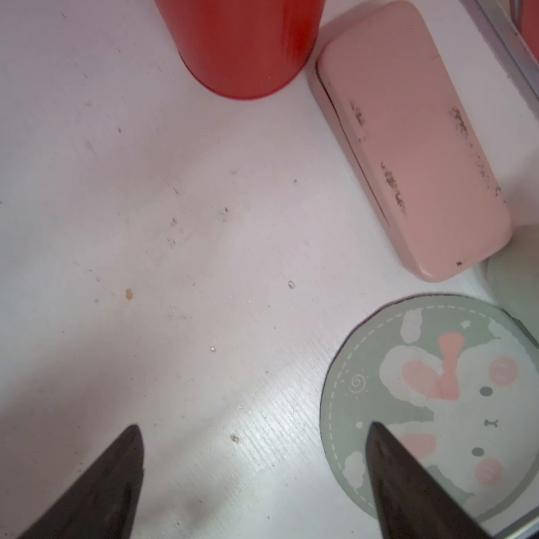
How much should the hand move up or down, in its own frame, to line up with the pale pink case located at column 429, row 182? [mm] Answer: up 47
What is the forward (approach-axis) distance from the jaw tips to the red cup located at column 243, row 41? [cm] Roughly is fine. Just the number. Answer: 14
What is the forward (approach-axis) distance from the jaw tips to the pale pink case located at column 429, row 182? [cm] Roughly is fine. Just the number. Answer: 14
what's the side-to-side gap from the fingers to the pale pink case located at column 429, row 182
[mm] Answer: right 111
